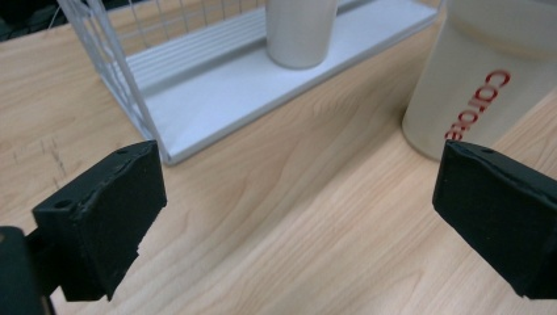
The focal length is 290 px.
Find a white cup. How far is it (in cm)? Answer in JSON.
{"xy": [300, 19], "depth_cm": 24.7}
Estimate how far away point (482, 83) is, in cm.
17.9
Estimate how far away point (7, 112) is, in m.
0.264
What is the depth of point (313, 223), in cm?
20.7
